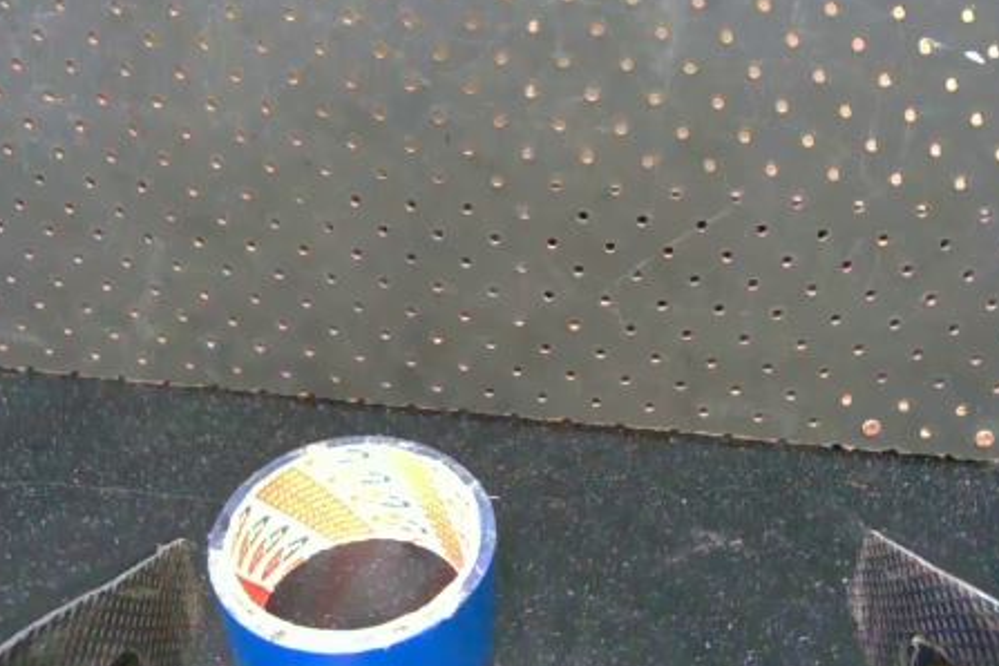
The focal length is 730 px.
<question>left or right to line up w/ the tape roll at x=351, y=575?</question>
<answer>Relative to the end effector, the tape roll at x=351, y=575 falls on the left.</answer>
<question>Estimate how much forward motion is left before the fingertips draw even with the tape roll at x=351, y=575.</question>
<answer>The approach depth from the fingertips to the tape roll at x=351, y=575 is about 12.6 cm.</answer>
